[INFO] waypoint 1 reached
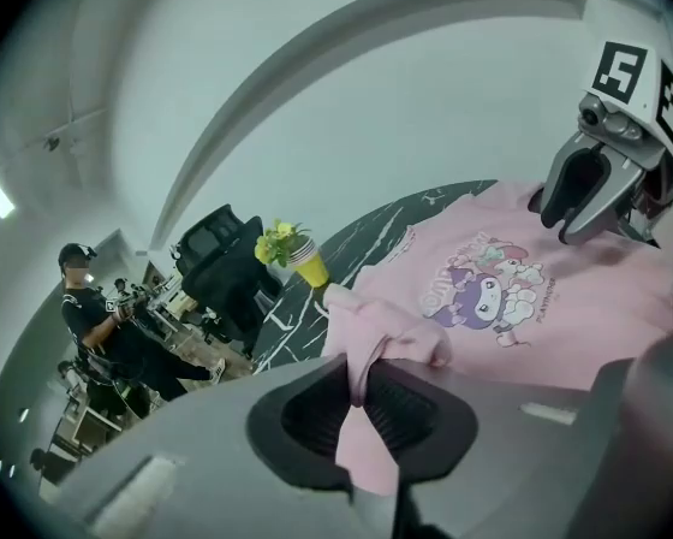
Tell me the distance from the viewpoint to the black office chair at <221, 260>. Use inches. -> Roughly 29.1 inches.
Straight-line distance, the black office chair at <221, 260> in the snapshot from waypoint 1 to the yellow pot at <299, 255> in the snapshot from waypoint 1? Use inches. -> The distance is about 22.8 inches.
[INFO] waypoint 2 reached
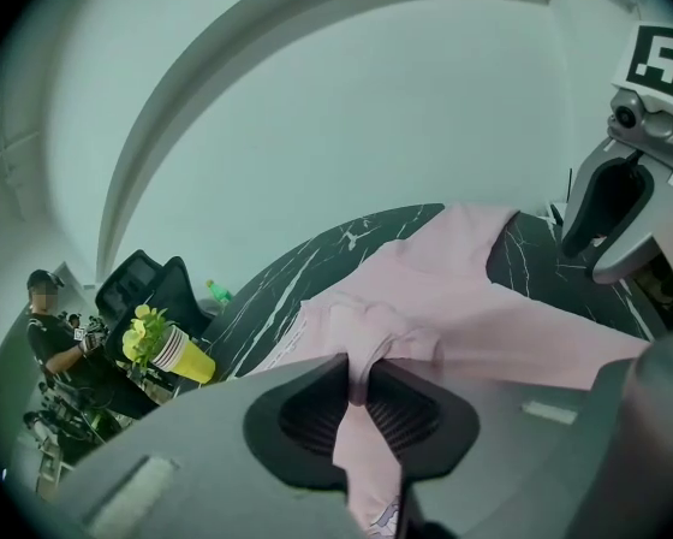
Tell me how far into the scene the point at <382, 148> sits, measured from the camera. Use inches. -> 21.8 inches or so.
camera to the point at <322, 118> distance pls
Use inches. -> 20.2 inches from the camera.
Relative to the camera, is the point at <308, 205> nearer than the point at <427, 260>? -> nope
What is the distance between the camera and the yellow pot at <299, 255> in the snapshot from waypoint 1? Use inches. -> About 14.1 inches from the camera.
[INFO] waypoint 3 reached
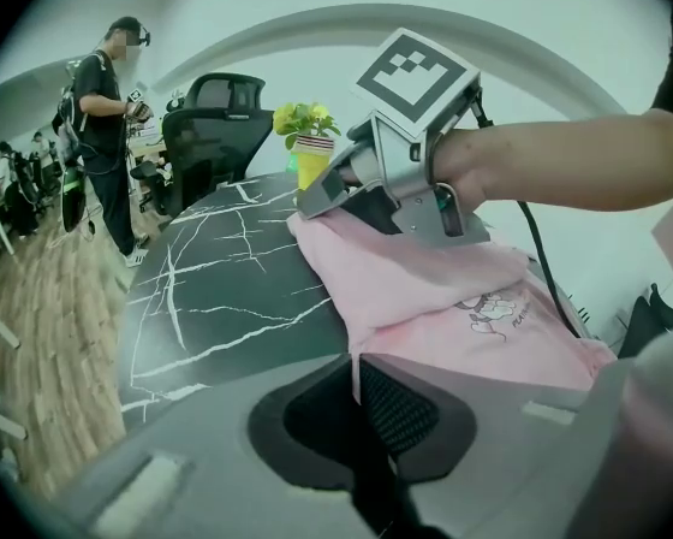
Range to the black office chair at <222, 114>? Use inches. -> Its depth is about 19.1 inches.
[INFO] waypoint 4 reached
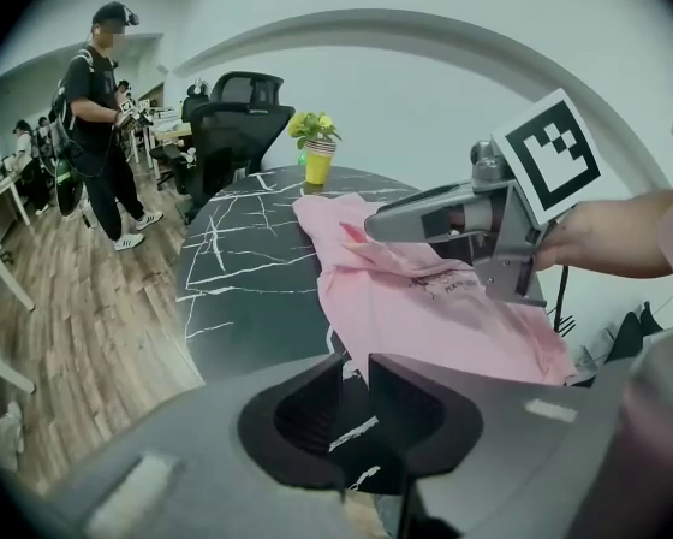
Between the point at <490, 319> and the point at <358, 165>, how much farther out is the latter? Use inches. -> 31.3 inches.
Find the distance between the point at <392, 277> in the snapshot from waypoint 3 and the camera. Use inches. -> It's 6.0 inches away.
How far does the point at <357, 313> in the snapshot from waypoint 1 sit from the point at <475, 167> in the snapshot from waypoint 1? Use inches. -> Straight line: 36.8 inches.
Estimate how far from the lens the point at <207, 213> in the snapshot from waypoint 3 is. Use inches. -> Roughly 8.8 inches.
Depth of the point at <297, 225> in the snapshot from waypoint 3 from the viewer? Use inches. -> About 7.5 inches from the camera.
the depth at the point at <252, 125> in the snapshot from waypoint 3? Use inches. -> About 24.9 inches from the camera.
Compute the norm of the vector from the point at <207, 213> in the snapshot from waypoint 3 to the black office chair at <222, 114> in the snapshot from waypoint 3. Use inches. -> Just about 23.6 inches.
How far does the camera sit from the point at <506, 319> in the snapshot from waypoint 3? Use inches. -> Close to 5.6 inches.
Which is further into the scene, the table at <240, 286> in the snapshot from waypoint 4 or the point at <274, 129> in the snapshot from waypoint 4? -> My answer is the point at <274, 129> in the snapshot from waypoint 4.
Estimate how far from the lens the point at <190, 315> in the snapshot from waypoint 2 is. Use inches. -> About 32.2 inches.
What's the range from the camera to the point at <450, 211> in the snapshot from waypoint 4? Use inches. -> Roughly 4.6 inches.
